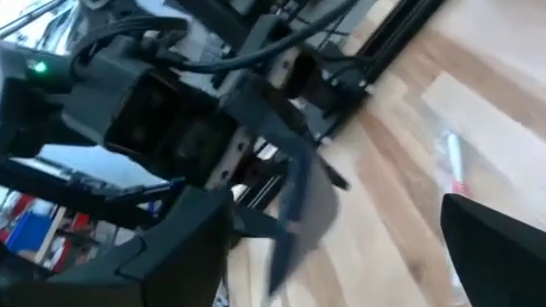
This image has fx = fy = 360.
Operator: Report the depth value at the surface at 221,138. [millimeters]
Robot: 224
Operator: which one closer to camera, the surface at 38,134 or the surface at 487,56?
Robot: surface at 38,134
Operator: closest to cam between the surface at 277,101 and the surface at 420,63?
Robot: surface at 277,101
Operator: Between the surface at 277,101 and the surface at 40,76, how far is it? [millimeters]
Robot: 139
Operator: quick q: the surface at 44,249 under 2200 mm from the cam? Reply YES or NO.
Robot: NO
